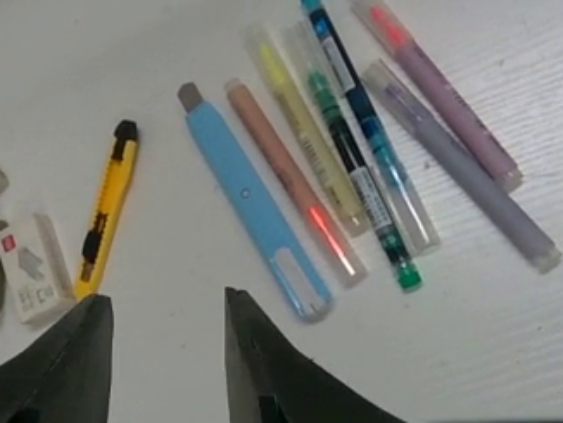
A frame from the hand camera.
Query: The light-blue pen at pixel (275,239), left of the hand or right of it?
Result: Relative to my fingers, the light-blue pen at pixel (275,239) is on my right.
Query: Teleop check — nudging the hand 300 millimeters forward, would it still be short of the light-blue pen at pixel (275,239)?
Result: no
